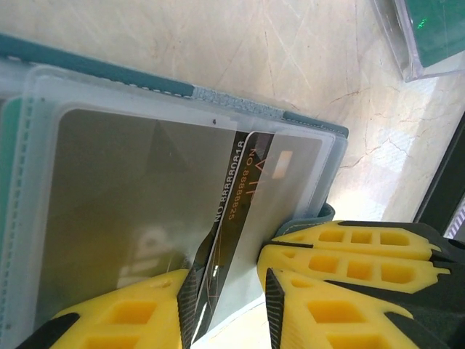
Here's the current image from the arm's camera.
Input: Which way and how far, horizontally and vertically, to line the fingers up with the holder located at (436, 36)? Write numbers in words.
Output: Right by eleven centimetres, up by seven centimetres
Input: The holder located at (436, 36): how far in front of the fingers, along the direction the hand points? Write numbers in words.
Output: Nine centimetres
